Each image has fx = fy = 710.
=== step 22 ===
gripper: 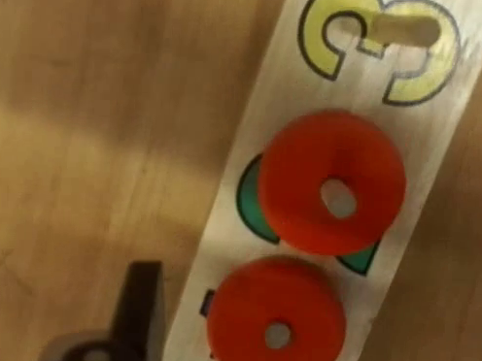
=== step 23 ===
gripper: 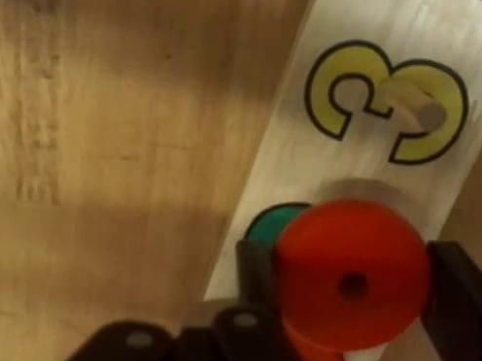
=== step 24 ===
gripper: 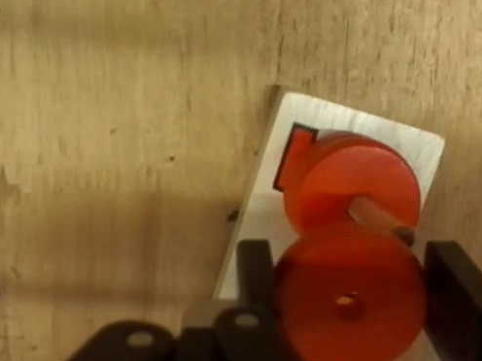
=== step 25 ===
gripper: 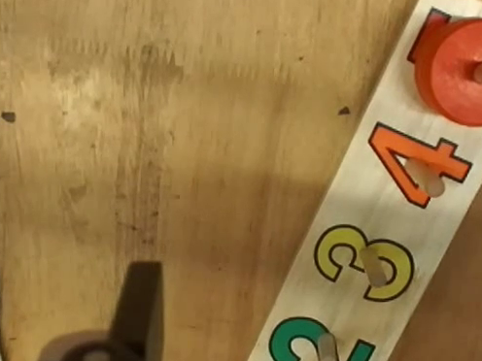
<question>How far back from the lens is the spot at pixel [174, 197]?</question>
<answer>Close to 307 mm.</answer>
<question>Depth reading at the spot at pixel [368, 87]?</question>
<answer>The depth is 290 mm.</answer>
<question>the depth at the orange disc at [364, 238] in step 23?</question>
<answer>I'd estimate 162 mm.</answer>
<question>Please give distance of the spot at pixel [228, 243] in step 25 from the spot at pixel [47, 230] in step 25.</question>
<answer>Around 82 mm, point to point.</answer>
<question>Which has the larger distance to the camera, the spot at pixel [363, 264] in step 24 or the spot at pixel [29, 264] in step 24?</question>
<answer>The spot at pixel [29, 264] in step 24, it's more distant.</answer>
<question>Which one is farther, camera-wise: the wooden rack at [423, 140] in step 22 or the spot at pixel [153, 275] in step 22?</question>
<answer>The wooden rack at [423, 140] in step 22, I'd say.</answer>
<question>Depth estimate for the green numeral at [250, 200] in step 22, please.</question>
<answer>Roughly 194 mm.</answer>
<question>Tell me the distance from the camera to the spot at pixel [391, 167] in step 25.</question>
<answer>I'd estimate 292 mm.</answer>
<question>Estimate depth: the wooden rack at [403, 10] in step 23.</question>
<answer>That's 179 mm.</answer>
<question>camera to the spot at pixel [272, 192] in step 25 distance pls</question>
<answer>About 302 mm.</answer>
